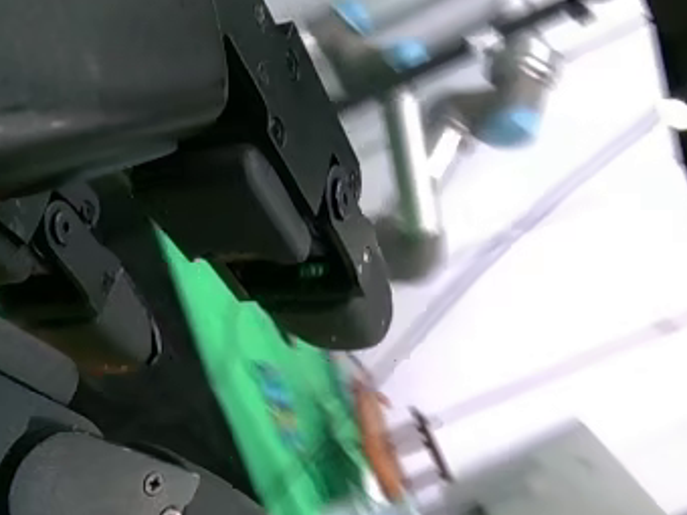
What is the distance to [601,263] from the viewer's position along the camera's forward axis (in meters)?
2.180

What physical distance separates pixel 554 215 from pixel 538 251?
0.101 m

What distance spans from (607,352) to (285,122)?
7.405 feet

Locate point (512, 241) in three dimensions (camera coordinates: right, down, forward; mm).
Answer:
(434, -38, 2151)

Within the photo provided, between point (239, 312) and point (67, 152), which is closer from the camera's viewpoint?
point (67, 152)

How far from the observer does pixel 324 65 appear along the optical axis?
1547 millimetres

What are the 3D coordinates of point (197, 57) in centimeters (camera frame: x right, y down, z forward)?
(-1.5, -2.0, 8.2)

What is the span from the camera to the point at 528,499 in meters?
1.575

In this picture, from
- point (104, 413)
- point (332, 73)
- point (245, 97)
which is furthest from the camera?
point (332, 73)

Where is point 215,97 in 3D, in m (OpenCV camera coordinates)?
(-0.014, -0.017, 0.086)

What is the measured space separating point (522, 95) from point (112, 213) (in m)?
1.133

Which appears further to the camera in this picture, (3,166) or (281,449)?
(281,449)

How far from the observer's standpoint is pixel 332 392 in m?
1.598

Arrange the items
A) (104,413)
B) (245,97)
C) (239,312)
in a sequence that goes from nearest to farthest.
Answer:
(245,97) < (104,413) < (239,312)

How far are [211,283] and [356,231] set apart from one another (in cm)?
89.7

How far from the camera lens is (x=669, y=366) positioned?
2.262 m

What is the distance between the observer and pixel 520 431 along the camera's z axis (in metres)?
2.284

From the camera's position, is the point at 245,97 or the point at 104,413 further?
the point at 104,413

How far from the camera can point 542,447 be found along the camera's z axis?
1728mm

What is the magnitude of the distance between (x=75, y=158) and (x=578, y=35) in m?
2.183

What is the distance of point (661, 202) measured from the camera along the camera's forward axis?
2.161 meters

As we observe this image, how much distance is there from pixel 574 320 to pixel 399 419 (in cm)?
54.5

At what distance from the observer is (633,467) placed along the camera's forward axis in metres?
2.362
